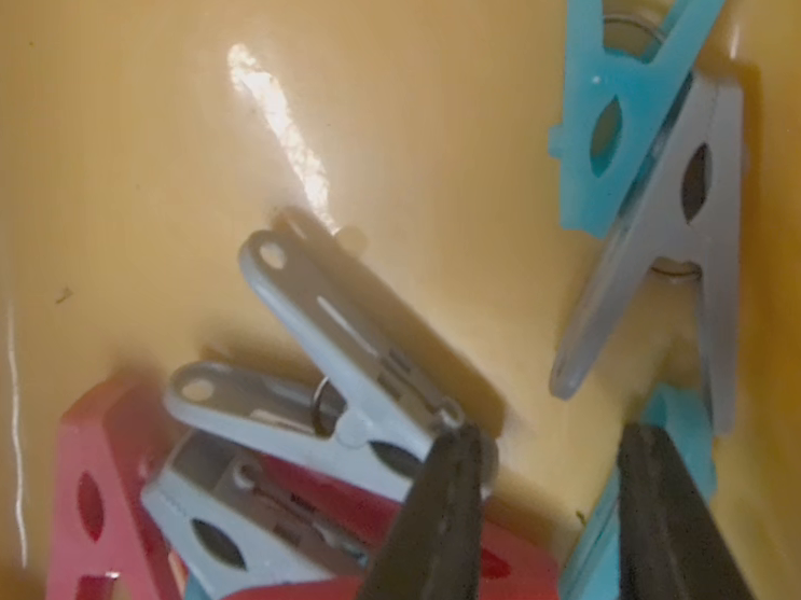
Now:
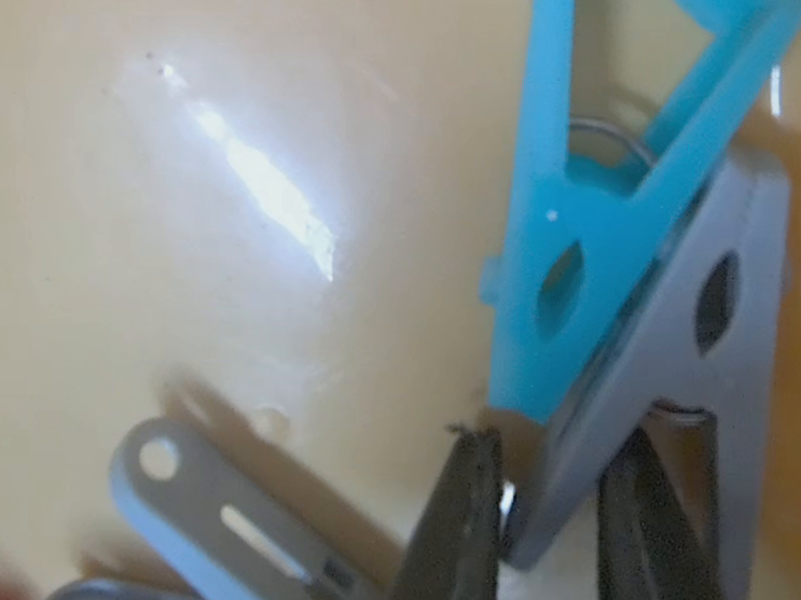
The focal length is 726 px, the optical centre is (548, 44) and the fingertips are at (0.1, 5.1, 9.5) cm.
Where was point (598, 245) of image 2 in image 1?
[631, 99]
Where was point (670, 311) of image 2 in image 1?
[663, 189]
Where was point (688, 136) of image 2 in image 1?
[686, 18]
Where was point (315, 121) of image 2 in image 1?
[404, 12]
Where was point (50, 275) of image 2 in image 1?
[196, 123]
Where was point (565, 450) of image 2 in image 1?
[600, 286]
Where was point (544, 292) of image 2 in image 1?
[595, 139]
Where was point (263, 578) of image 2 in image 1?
[349, 347]
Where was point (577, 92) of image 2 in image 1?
out of view
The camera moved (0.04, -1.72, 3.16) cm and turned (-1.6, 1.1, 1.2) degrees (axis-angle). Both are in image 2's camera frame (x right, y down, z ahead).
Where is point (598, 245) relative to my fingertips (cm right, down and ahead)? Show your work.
Same point in image 1: (631, 99)
Lens distortion: small
Corrected for the turn = (631, 99) rotated by (1.6, -1.1, -1.2) degrees = (618, 77)
Parallax in y = 77 - 245 = -168 px
Pixels from centre = 77 - 44 = 33 px
Depth = (focal length × move down - pixels from centre × move ahead) / parallax = (726 × (-1.72) - 33 × 3.16) / (-168) = (-1248.72 - 104.28) / (-168) = -1353 / (-168) = 8.1 cm
Right of the camera = (x - centre x) × depth / focal length = (598 - 548) × 8.1 / 726 = 0.6 cm
Down from the camera = (y - centre y) × depth / focal length = (245 - 44) × 8.1 / 726 = 2.2 cm
Offset = (right, down, depth) - fingertips = (0.6, 2.2, 8.1) - (0.1, 5.1, 9.5) = (0.5, -2.9, -1.4) cm
Between the fingers? no
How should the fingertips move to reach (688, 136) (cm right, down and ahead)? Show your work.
Same point in image 1: (686, 18)
Lens distortion: small
Corrected for the turn = (686, 18) rotated by (1.6, -1.1, -1.2) degrees = (671, -5)
Parallax in y = -5 - 136 = -141 px
Pixels from centre = -5 - 44 = -49 px
Depth = (focal length × move down - pixels from centre × move ahead) / parallax = (726 × (-1.72) - (-49) × 3.16) / (-141) = (-1248.72 - (-154.84)) / (-141) = -1093.88 / (-141) = 7.8 cm
Right of the camera = (x - centre x) × depth / focal length = (688 - 548) × 7.8 / 726 = 1.5 cm
Down from the camera = (y - centre y) × depth / focal length = (136 - 44) × 7.8 / 726 = 1.0 cm
Offset = (right, down, depth) - fingertips = (1.5, 1.0, 7.8) - (0.1, 5.1, 9.5) = (1.4, -4.1, -1.7) cm
Between the fingers? no
